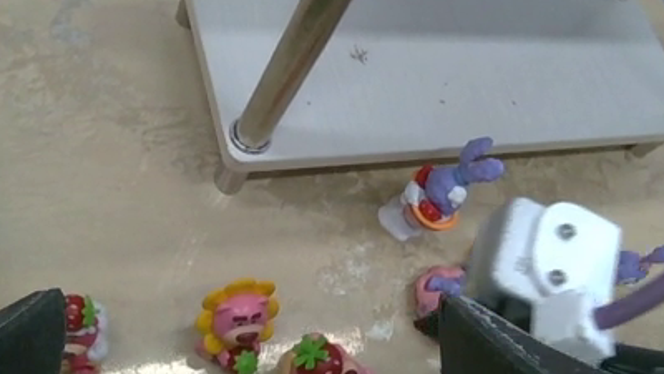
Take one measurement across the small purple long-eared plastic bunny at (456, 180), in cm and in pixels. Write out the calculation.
Real size ≈ 5.1 cm
Opposite edges: (430, 200), (486, 158)
Size in the image = √((486 - 430)² + (200 - 158)²) = 70 px
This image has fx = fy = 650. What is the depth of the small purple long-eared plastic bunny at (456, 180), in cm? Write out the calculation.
Distance from the camera = focal length × real size / size in the image = 650 × 5.1 / 70 = 47.4 cm
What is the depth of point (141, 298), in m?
0.444
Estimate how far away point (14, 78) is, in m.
0.485
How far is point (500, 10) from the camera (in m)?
0.607
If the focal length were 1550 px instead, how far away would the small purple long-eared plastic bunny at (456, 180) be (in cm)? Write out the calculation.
Distance from the camera = focal length × real size / size in the image = 1550 × 5.1 / 70 = 112.9 cm
